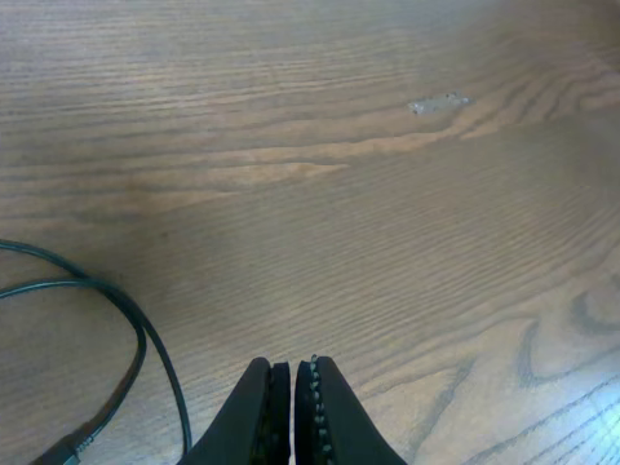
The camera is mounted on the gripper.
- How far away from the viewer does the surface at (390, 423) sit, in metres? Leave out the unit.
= 0.29
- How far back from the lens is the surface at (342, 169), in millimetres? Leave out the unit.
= 353
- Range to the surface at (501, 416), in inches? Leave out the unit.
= 13
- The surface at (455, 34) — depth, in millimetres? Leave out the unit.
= 490
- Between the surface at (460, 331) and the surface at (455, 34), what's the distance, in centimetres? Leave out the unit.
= 35
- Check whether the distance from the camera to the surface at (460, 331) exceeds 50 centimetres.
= No.
